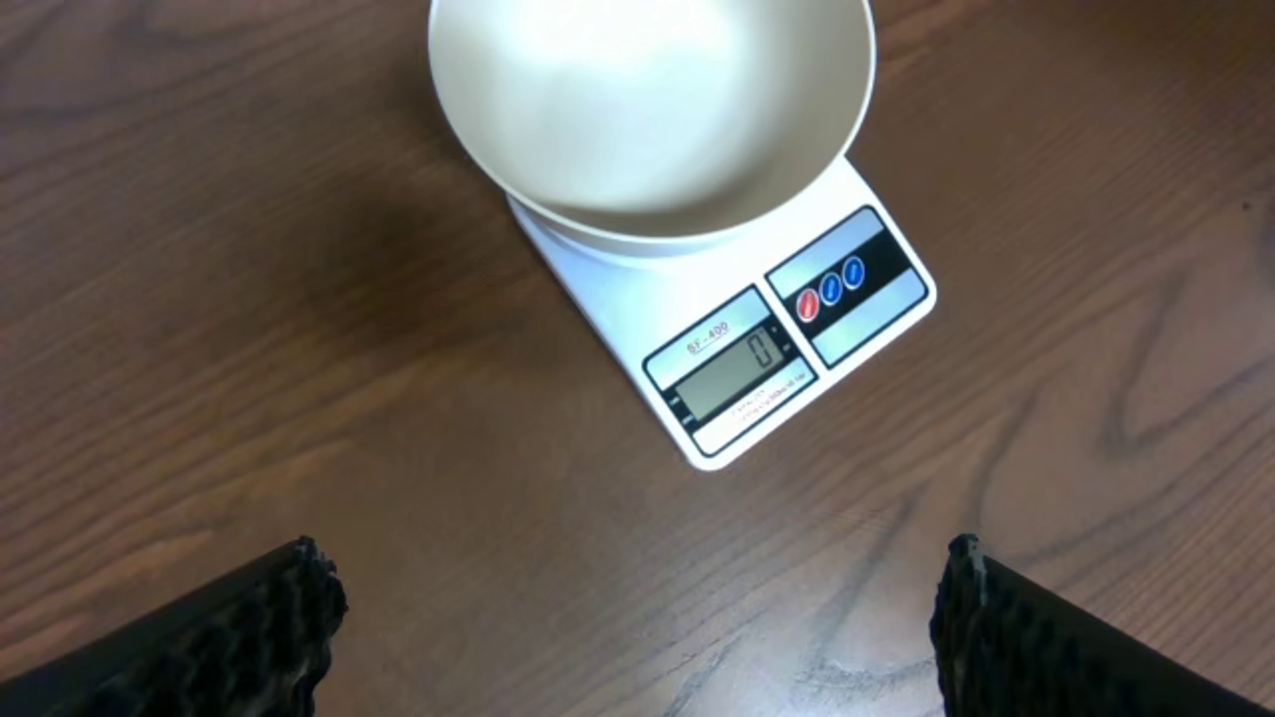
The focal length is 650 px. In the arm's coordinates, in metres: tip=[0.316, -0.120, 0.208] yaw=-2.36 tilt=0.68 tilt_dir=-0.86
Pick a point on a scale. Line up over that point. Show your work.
Scale: at (738, 325)
Spot straight below the gripper: (615, 532)
Error right in the image: about 0.055 m
Error up in the image: about 0.096 m
Image right, in the arm's axes = (cos(yaw), sin(yaw)) = (cos(-2.36), sin(-2.36)) = (-0.710, -0.704)
Image up, in the arm's axes = (-sin(yaw), cos(yaw)) = (0.704, -0.710)
Move = error right * image right + error up * image up = 0.055 * (-0.710, -0.704) + 0.096 * (0.704, -0.710) = (0.029, -0.107) m
Target = tip + move = (0.316, -0.120) + (0.029, -0.107) = (0.345, -0.227) m
Length of the move = sqrt(0.029^2 + (-0.107)^2) = 0.111 m
Lined up before the move (within 0.02 m)? 0.111 >= 0.02, so no
